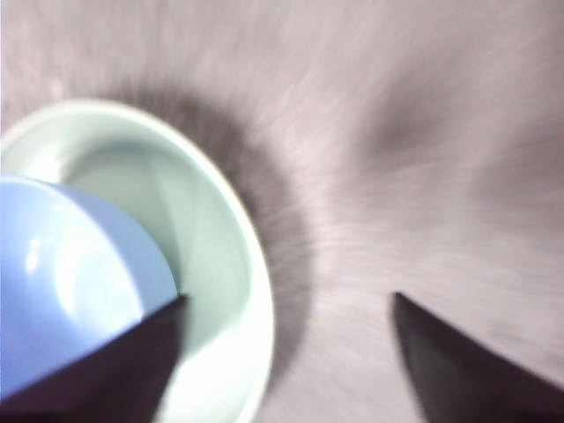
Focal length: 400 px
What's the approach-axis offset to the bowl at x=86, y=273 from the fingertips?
Still 3 in.

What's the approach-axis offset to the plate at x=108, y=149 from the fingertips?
Still 4 in.

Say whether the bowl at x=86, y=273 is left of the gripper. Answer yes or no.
yes

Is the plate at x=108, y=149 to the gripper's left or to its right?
Pretty sure it's left.

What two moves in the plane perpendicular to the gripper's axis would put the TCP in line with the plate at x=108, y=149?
Shift 4 in to the left and 1 in up.

